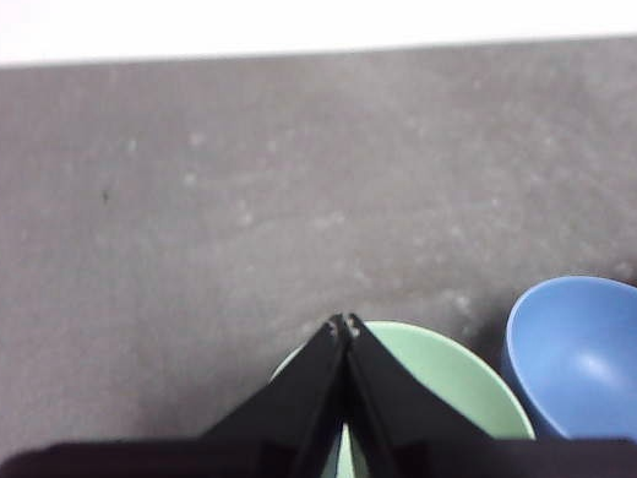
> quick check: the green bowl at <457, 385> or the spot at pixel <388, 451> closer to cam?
spot at pixel <388, 451>
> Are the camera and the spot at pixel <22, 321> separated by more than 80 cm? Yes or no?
no
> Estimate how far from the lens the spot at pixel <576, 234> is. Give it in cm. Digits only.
53.6
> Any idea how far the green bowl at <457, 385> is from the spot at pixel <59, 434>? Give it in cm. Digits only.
24.7
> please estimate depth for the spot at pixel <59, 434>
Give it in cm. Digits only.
35.7
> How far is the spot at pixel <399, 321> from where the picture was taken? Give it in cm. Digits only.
44.1
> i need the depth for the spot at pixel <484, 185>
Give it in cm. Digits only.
58.6
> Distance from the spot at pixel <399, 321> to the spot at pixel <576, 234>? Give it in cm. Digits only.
22.2
